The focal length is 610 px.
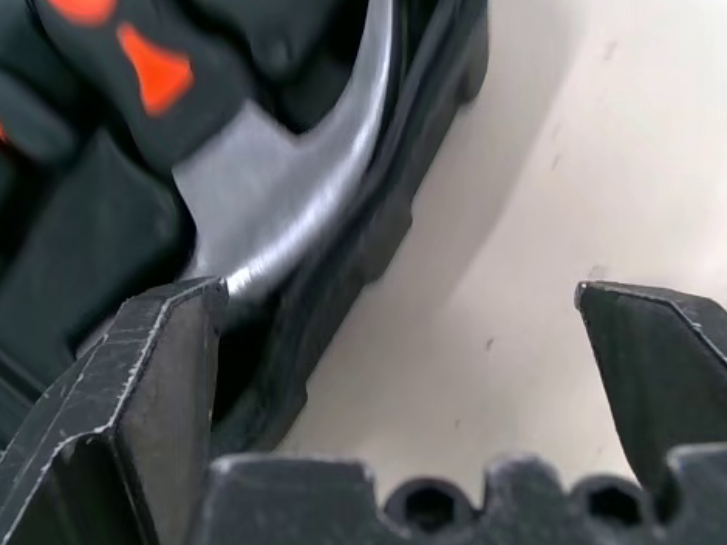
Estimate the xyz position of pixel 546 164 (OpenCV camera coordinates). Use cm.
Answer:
(4.0, -2.4, 13.6)

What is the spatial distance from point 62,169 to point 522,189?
0.108 meters

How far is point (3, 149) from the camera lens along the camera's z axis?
0.507 feet

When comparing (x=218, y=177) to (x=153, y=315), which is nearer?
(x=153, y=315)

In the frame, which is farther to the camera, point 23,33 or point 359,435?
point 23,33

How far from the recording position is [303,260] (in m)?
0.121

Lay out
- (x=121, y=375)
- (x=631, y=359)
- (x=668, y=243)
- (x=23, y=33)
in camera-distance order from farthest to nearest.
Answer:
(x=23, y=33) > (x=668, y=243) > (x=631, y=359) > (x=121, y=375)

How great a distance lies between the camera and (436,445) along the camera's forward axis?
0.406 ft

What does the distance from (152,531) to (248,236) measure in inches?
2.73

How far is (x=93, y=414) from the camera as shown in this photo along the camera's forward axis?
61mm

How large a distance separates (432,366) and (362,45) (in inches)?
2.67

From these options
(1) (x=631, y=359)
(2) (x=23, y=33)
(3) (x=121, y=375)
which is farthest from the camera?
(2) (x=23, y=33)

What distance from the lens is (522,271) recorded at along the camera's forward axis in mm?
130

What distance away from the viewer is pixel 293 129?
0.130m

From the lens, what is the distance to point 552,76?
0.140m

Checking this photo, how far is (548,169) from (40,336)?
0.384 feet

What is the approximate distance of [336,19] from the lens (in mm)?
137

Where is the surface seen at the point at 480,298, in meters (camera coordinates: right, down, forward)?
(0.025, 0.005, 0.131)

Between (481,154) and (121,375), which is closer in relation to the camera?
(121,375)

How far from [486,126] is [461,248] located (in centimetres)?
3.0

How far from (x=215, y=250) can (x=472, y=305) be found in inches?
2.16

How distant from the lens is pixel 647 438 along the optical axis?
0.086m

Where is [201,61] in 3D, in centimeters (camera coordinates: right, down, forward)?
(-3.6, -4.7, 13.8)
